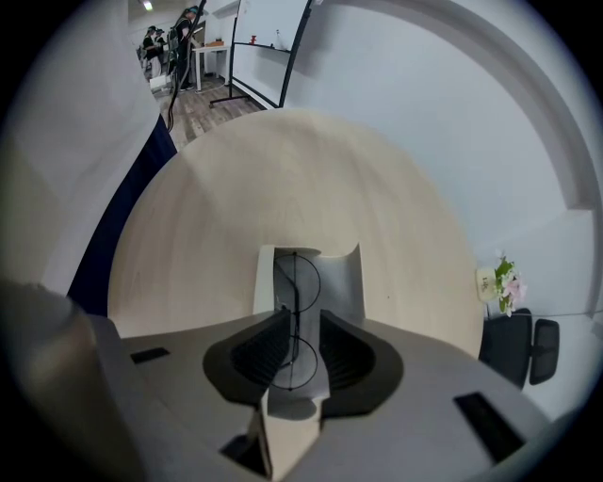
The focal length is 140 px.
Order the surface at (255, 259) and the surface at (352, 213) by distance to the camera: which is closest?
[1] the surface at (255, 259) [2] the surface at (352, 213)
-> [1] the surface at (255, 259)
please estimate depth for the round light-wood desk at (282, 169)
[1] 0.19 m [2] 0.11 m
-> [1] 0.19 m
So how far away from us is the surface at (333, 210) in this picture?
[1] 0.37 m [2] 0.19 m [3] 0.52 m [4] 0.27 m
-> [2] 0.19 m
